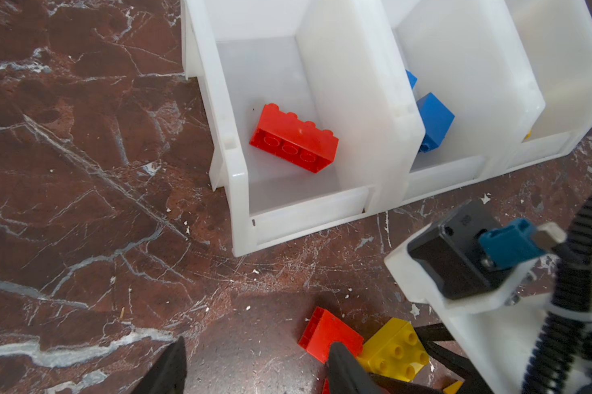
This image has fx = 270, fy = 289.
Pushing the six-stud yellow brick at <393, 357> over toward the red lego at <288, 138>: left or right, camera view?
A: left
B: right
A
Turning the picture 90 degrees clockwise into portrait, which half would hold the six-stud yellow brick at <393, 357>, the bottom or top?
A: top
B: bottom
B
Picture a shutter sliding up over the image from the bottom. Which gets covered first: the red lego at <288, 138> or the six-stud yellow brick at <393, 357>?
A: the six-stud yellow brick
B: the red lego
A
